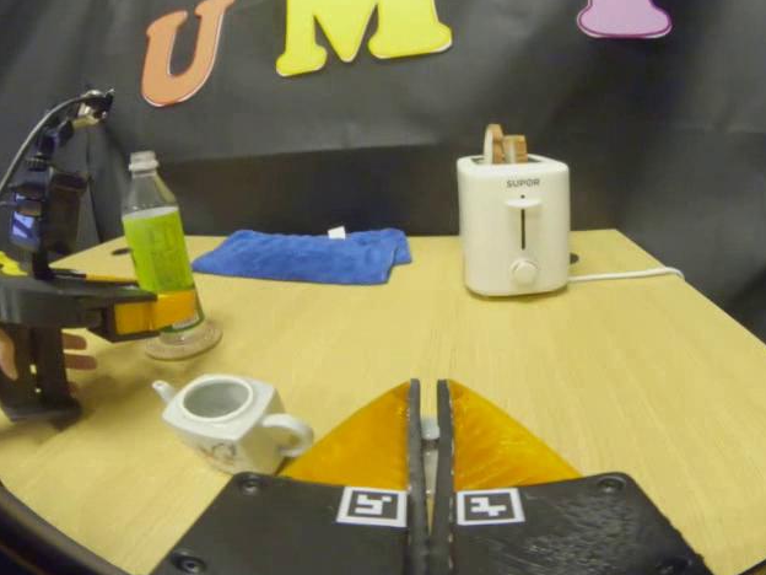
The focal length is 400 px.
In relation to the blue cloth located at (x=258, y=254), is the white toaster right or left in the image? Answer in JSON.
Answer: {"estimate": "right"}
Is the white toaster under 50 mm across? Answer in JSON.
Answer: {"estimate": false}
